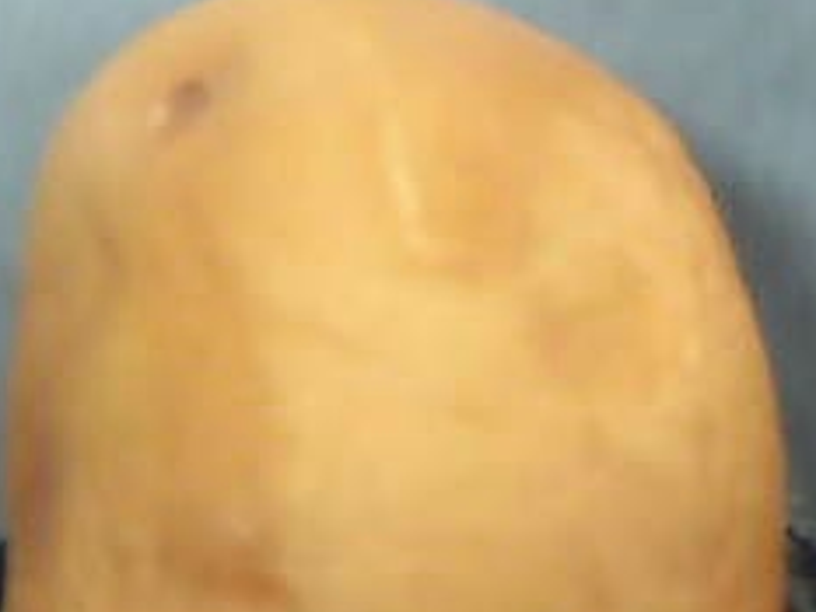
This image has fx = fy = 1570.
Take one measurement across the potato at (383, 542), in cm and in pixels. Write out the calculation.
Real size: about 5.2 cm
Edge pixels: (12, 542), (782, 542)
Size in pixels = 782 - 12 = 770 px
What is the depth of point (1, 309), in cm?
15.6
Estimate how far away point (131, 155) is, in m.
0.106
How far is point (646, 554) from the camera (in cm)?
9.7
